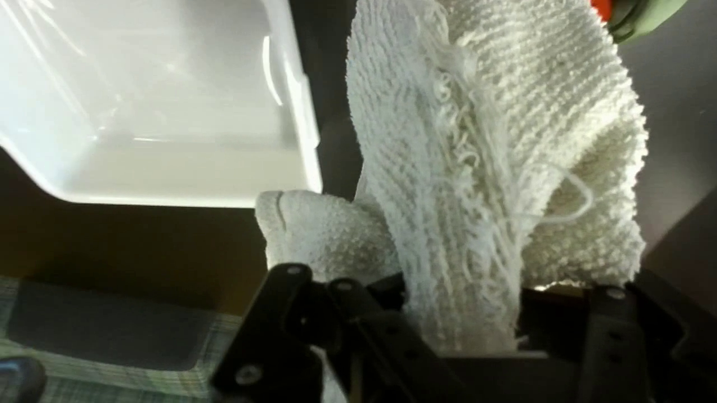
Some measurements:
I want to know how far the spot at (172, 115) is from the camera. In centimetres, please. Maybe 52.8 cm.
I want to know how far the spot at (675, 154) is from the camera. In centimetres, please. Maybe 49.0 cm.
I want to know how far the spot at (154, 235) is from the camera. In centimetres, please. Maybe 73.9 cm.
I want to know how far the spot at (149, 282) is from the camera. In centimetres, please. Maybe 87.2 cm.
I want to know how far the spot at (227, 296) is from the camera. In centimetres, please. Maybe 88.9 cm.
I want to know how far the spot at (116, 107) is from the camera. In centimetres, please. Maybe 52.7 cm.
